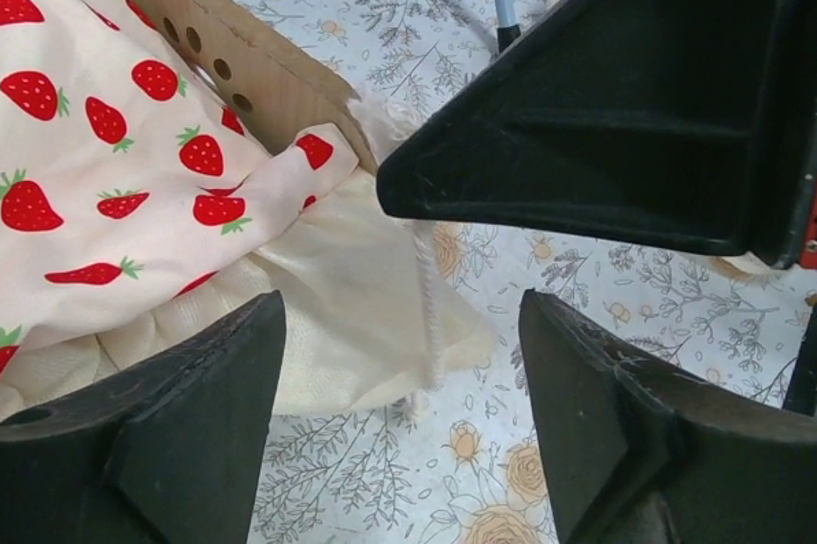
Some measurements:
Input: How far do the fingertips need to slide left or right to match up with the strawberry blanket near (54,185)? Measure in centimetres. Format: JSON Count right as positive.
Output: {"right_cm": -10.8}
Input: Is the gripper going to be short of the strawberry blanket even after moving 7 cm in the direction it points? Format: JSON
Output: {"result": false}
